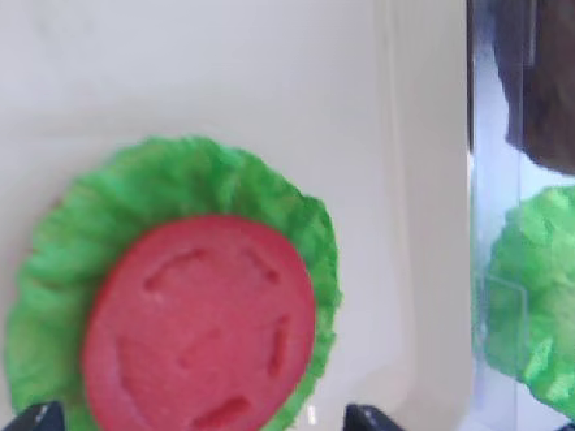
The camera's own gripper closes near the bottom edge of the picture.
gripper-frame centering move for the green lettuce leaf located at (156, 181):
1.3 cm to the left, then 3.0 cm up.
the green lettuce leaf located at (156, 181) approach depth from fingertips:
7.9 cm.
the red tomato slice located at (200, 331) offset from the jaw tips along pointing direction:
7.0 cm.
